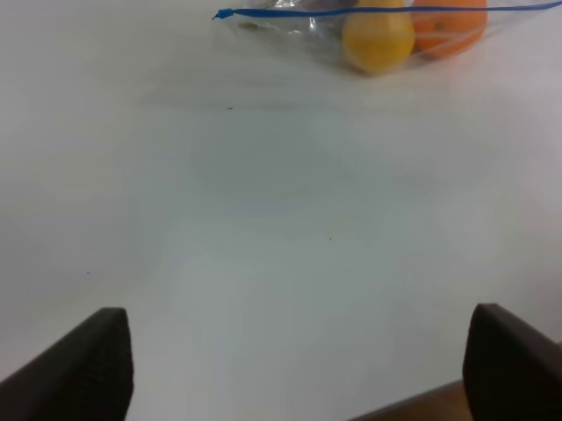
What is the lateral distance, with direction, from the gripper tips to the bag located at (378,26), in metres?
Answer: right 0.076 m
How much reach is still needed along the approach axis to get level with the bag located at (378,26), in metres?
Answer: ~0.374 m
To point directly at the bag located at (378,26), which way does the arm need to shift in the wrist camera view, upward or downward?
Answer: up
